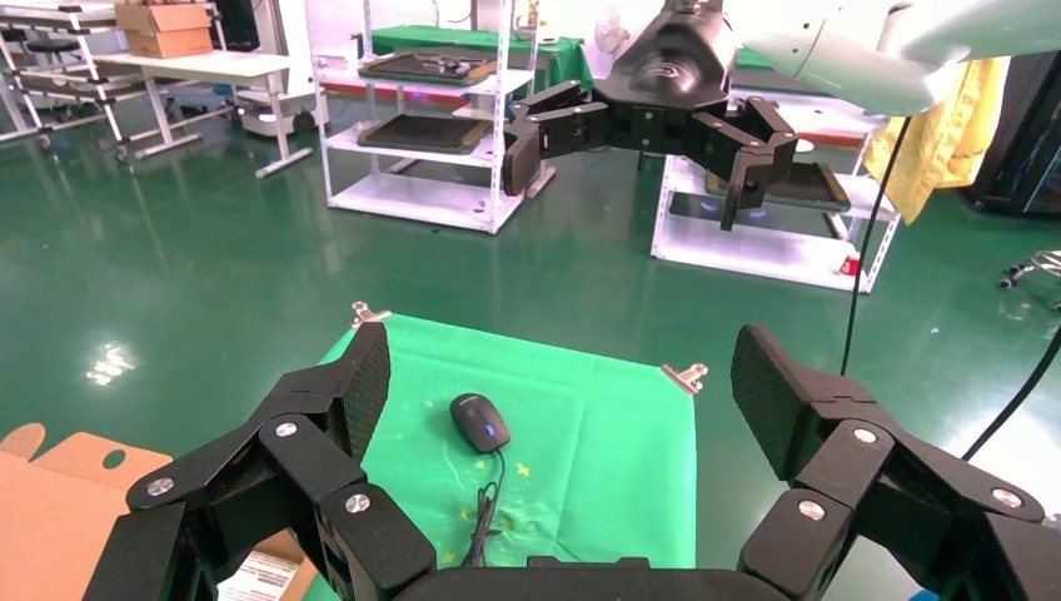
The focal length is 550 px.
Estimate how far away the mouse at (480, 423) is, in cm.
76.8
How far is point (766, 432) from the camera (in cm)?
13.8
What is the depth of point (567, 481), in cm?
68.8
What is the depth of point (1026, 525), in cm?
8.3
